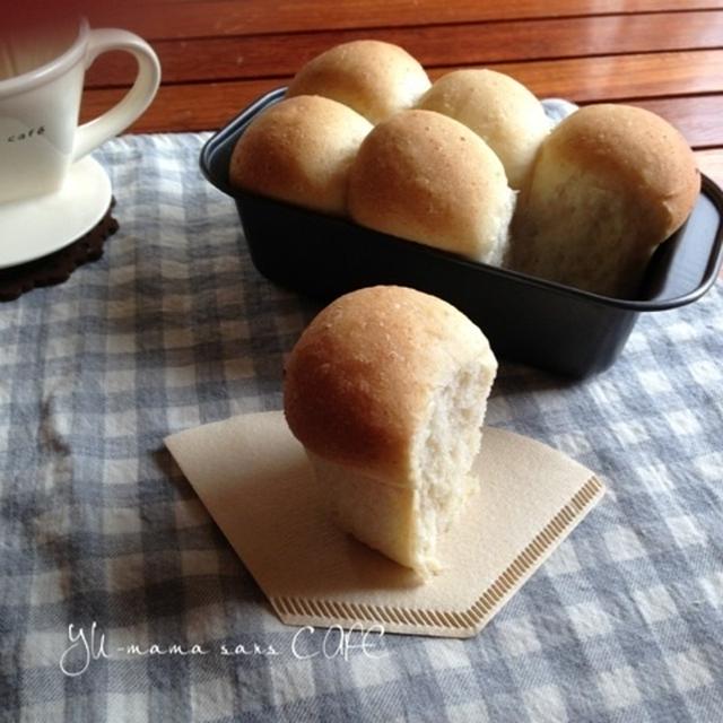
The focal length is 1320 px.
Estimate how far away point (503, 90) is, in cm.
51.2
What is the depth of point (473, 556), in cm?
43.7
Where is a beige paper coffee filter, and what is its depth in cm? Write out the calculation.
Location: (349, 568)
Edge pixels: (207, 507), (556, 545)
Apparent size = sqrt((556 - 207)**2 + (545 - 507)**2) = 351 px
Real size ~ 11.8 cm
Distance from the camera = focal length * real size / apparent size = 1320 * 11.8 / 351 = 44.4 cm
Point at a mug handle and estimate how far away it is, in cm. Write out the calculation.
Location: (130, 98)
Edge pixels: (73, 162), (137, 35)
Apparent size = sqrt((137 - 73)**2 + (162 - 35)**2) = 142 px
Real size ~ 5.9 cm
Distance from the camera = focal length * real size / apparent size = 1320 * 5.9 / 142 = 54.8 cm
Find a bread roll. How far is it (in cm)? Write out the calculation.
Location: (392, 415)
Edge pixels: (379, 286), (408, 566)
Apparent size = sqrt((408 - 379)**2 + (566 - 286)**2) = 281 px
Real size ~ 9.0 cm
Distance from the camera = focal length * real size / apparent size = 1320 * 9.0 / 281 = 42.3 cm
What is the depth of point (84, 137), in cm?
54.7
